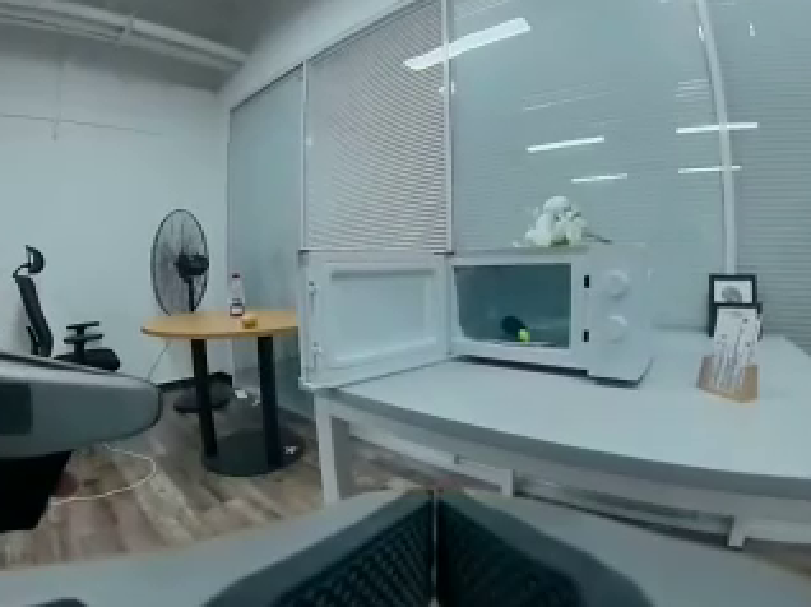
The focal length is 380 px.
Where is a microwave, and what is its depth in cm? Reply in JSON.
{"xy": [554, 307], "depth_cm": 101.6}
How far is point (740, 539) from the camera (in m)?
1.02
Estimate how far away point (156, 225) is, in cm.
254.7
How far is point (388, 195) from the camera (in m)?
1.88
